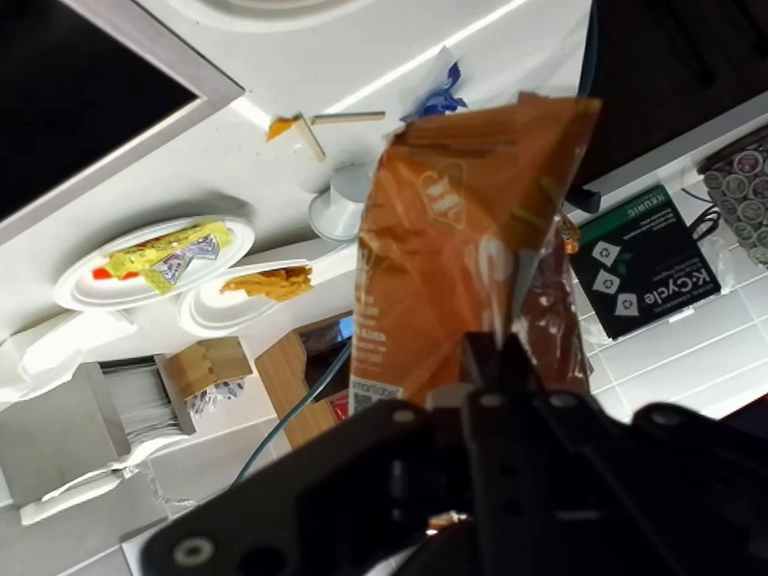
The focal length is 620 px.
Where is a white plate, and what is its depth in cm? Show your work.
Pixel: (84, 294)
Edge pixels: (55, 294), (252, 231)
Apparent size = √((252 − 55)² + (294 − 231)²) = 207 px
True size ≈ 14.5 cm
Distance from the camera = focal length × true size / apparent size = 620 × 14.5 / 207 = 43.4 cm
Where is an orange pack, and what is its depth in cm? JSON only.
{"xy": [477, 168], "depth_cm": 15.9}
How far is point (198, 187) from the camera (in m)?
0.41
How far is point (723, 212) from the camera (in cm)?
128.1
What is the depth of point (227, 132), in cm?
35.8
